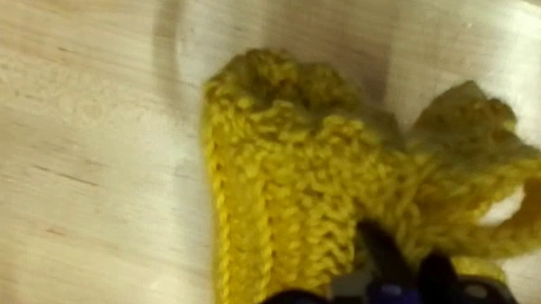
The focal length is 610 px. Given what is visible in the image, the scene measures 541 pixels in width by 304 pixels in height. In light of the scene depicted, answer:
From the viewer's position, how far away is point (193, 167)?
0.306 m

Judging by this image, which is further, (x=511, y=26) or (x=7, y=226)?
(x=7, y=226)

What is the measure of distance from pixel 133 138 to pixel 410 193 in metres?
0.181

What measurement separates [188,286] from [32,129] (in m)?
0.110

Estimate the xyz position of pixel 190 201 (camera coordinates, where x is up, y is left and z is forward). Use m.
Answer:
(-0.025, 0.040, 0.308)

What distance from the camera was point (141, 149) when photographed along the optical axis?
12.05 inches

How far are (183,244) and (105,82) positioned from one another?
88 millimetres

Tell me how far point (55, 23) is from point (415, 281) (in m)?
0.233

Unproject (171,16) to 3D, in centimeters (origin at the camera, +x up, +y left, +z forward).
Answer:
(6.4, 4.7, 29.7)

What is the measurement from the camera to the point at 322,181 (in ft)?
0.584

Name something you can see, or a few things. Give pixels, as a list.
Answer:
- cloth [279, 179]

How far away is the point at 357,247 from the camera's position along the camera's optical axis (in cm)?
17.0

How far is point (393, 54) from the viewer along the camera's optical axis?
29.5cm

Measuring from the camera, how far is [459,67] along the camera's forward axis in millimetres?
295

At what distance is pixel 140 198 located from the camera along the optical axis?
1.015 ft

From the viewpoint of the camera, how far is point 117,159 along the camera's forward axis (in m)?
0.307

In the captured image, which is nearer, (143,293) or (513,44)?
(513,44)

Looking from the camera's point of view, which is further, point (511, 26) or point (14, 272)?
point (14, 272)
